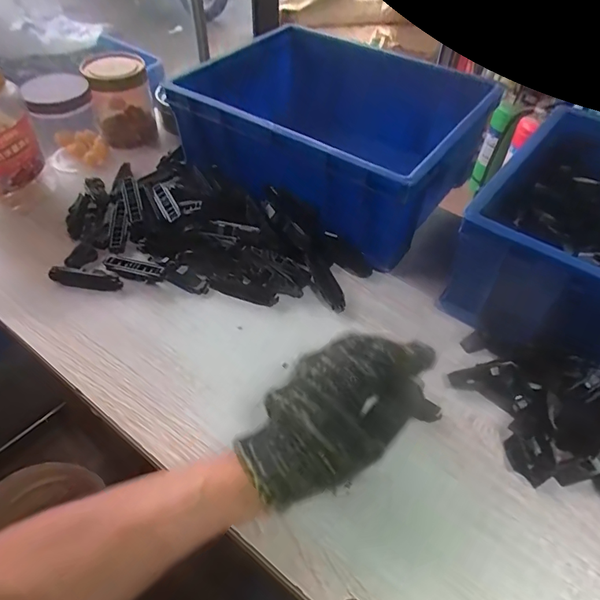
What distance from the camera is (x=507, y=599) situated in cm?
32.5

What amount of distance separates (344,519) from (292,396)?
11.0 cm

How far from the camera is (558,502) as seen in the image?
36.4 cm

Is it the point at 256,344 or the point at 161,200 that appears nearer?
the point at 256,344

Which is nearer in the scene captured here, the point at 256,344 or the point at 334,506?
the point at 334,506

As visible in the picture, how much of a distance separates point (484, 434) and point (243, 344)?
9.34 inches

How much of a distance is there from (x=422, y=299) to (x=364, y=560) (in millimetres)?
274

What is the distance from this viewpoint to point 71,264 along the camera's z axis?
0.509 meters

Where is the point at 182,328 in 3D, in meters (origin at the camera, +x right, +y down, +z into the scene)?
(-0.121, 0.029, 0.477)

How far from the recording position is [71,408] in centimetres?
116.9

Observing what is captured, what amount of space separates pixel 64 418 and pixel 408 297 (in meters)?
1.030

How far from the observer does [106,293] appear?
499 mm

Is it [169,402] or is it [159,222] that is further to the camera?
[159,222]

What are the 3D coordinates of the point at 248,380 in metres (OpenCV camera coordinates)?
(-0.049, 0.076, 0.436)

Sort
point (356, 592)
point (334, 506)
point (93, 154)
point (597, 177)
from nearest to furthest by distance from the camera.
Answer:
point (356, 592), point (334, 506), point (597, 177), point (93, 154)

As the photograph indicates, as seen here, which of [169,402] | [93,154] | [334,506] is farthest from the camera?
[93,154]

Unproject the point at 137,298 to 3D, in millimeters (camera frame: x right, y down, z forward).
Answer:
(-177, -2, 500)

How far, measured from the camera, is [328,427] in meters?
0.312

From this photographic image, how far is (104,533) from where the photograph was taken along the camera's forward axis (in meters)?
0.288

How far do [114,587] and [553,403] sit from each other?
0.363 meters

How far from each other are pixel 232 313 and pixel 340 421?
0.684ft

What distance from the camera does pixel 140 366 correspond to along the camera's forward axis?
44.7 centimetres

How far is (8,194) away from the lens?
1.762 ft
